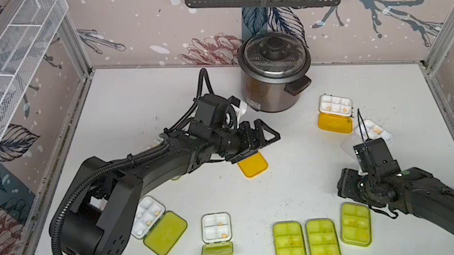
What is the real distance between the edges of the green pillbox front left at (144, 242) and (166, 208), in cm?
9.1
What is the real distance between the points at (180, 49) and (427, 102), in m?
0.82
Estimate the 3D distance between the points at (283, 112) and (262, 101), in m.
0.07
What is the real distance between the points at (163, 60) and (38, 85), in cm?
39.9
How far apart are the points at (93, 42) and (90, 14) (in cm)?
11.8
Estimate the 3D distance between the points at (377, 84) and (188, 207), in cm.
73.2
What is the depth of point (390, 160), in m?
0.72
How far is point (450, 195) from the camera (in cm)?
57.2
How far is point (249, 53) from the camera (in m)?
1.02
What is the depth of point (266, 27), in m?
1.18
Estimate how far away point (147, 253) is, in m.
0.85
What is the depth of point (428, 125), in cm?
107.8
